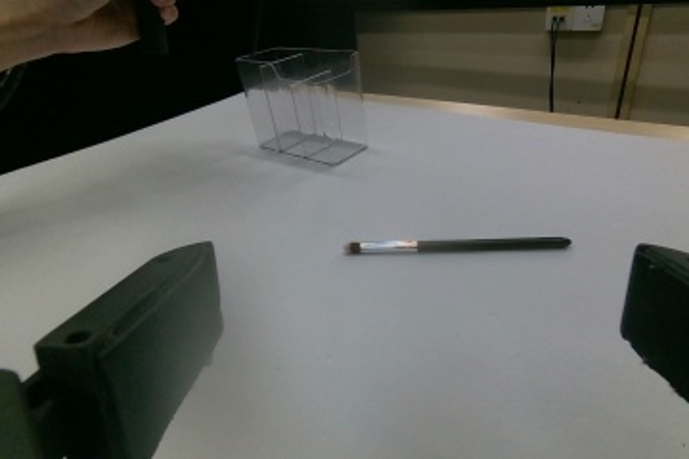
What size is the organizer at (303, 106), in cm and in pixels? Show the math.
Physical size ≈ 12.8 cm
Opposite edges: (296, 47), (308, 160)
Apparent size = √((308 − 296)² + (160 − 47)²) = 114 px
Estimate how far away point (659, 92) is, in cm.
131.2
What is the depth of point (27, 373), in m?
0.23
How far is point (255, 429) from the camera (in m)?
0.19
